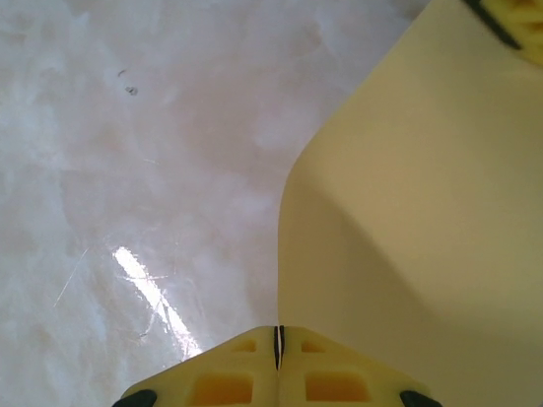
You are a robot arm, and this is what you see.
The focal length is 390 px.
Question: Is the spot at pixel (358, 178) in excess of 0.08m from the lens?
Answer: Yes

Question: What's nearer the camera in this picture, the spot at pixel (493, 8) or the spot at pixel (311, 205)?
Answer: The spot at pixel (493, 8), by the look of it.

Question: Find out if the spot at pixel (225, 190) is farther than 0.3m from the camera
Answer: No

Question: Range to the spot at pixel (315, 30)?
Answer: The camera is 0.143m from the spot at pixel (315, 30).

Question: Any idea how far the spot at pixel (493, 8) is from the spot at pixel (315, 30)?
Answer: I'd say 0.061m.

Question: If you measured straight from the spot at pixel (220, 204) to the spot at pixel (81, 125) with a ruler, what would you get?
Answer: roughly 0.070m

